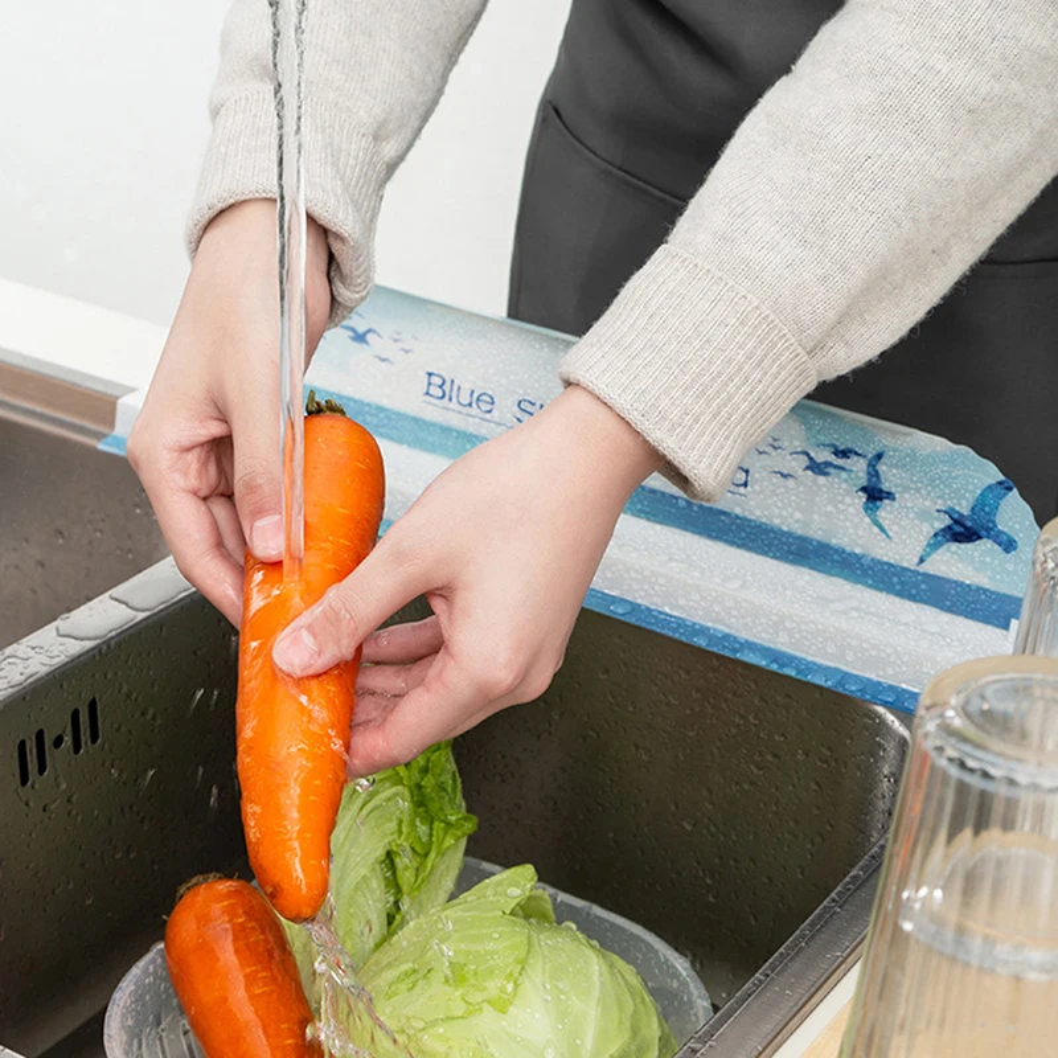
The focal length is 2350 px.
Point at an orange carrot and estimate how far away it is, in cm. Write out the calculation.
Position in the image: (307, 705)
Edges: (275, 907), (335, 407)
Size in the image = sqrt((335 - 275)^2 + (907 - 407)^2) = 504 px
Real size ≈ 19.7 cm
Distance from the camera = focal length * real size / size in the image = 2350 * 19.7 / 504 = 91.9 cm
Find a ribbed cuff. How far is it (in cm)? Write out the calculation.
Position in the image: (692, 369)
Edges: (620, 292), (758, 438)
Size in the image = sqrt((758 - 620)^2 + (438 - 292)^2) = 201 px
Real size ≈ 7.9 cm
Distance from the camera = focal length * real size / size in the image = 2350 * 7.9 / 201 = 92.4 cm
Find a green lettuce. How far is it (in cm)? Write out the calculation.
Position in the image: (393, 853)
Edges: (306, 980), (451, 747)
Size in the image = sqrt((451 - 306)^2 + (980 - 747)^2) = 274 px
Real size ≈ 12.1 cm
Distance from the camera = focal length * real size / size in the image = 2350 * 12.1 / 274 = 103.8 cm
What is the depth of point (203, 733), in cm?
110.2
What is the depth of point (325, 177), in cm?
101.7
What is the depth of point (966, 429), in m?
1.26
